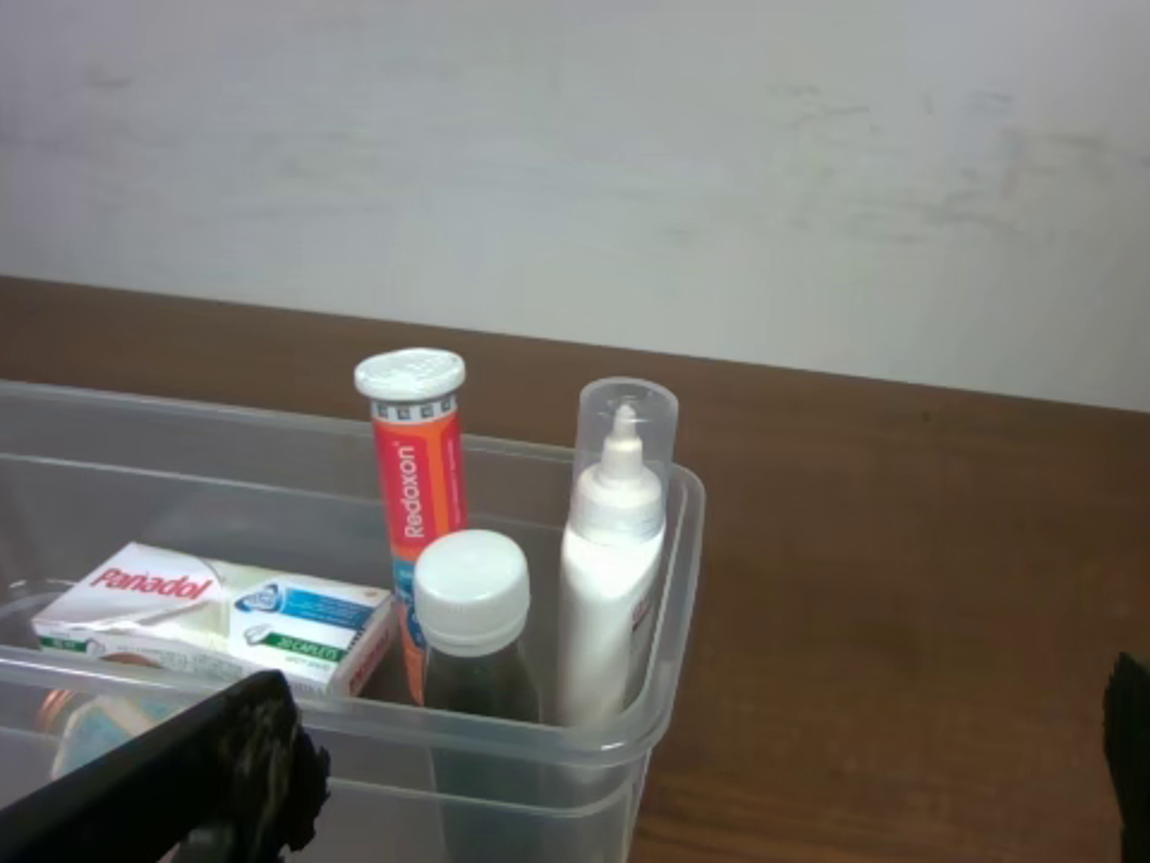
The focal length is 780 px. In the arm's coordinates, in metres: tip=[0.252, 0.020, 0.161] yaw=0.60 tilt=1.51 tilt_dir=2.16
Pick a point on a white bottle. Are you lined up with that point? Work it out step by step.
White bottle: pixel (616, 526)
Going straight down, the gripper lands: below the image
Error right in the image ≈ -0.013 m
Error up in the image ≈ 0.130 m
Image right, in the arm's axes = (cos(yaw), sin(yaw)) = (cos(0.60), sin(0.60)) = (0.825, 0.565)
Image up, in the arm's axes = (-sin(yaw), cos(yaw)) = (-0.565, 0.825)
Move = error right × image right + error up × image up = -0.013 × (0.825, 0.565) + 0.130 × (-0.565, 0.825) = (-0.084, 0.100) m
Target = tip + move = (0.252, 0.020) + (-0.084, 0.100) = (0.168, 0.120) m
Length of the move = √((-0.084)² + 0.100²) = 0.131 m
Lined up (within 0.02 m)? 0.131 ≥ 0.02, so no
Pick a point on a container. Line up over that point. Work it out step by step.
Container: pixel (58, 471)
Going straight down, the gripper lands: below the image
Error right in the image ≈ -0.252 m
Error up in the image ≈ 0.211 m
Image right, in the arm's axes = (cos(yaw), sin(yaw)) = (cos(0.60), sin(0.60)) = (0.825, 0.565)
Image up, in the arm's axes = (-sin(yaw), cos(yaw)) = (-0.565, 0.825)
Move = error right × image right + error up × image up = -0.252 × (0.825, 0.565) + 0.211 × (-0.565, 0.825) = (-0.327, 0.032) m
Target = tip + move = (0.252, 0.020) + (-0.327, 0.032) = (-0.075, 0.052) m
Length of the move = √((-0.327)² + 0.032²) = 0.329 m
Lined up before moving (within 0.02 m)? 0.329 ≥ 0.02, so no
